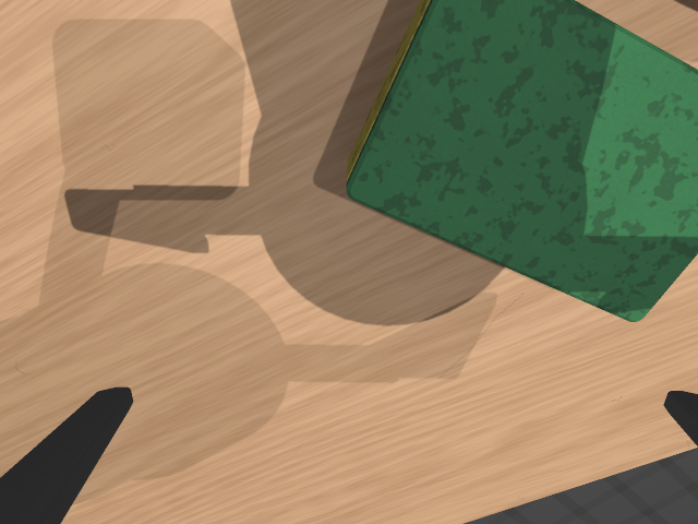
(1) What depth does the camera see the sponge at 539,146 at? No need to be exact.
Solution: Estimated at 10 cm.
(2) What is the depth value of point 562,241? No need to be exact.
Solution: Roughly 11 cm from the viewpoint.
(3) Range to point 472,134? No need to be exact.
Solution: Depth: 10 cm.
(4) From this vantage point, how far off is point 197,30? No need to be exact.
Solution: Its depth is about 12 cm.
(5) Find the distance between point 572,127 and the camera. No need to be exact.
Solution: It's about 10 cm away.
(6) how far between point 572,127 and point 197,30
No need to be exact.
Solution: Around 10 cm.
